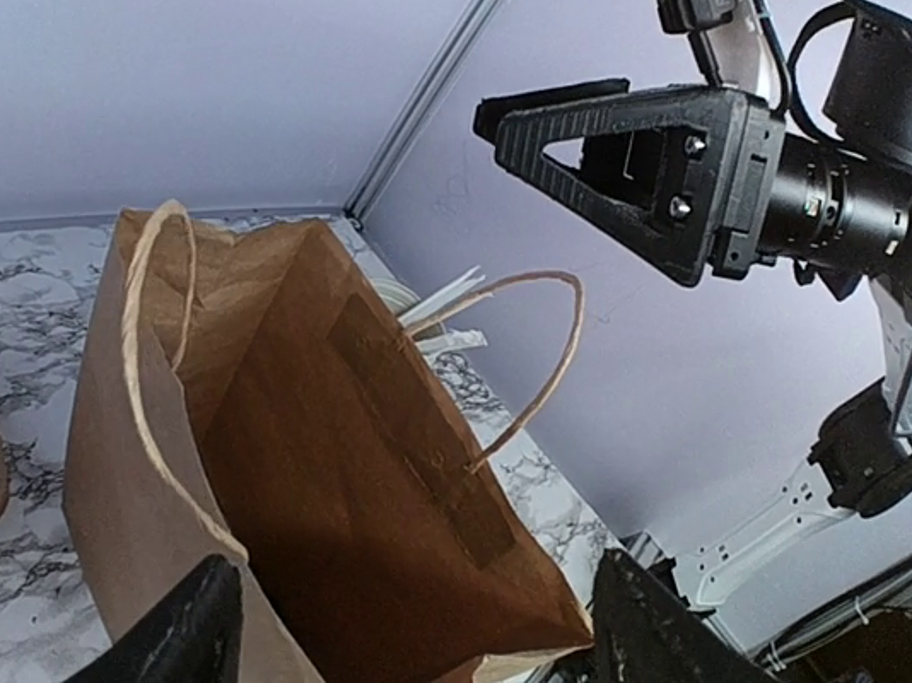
claw tip to the bag seen at 280,400 distance ... 27.1 cm
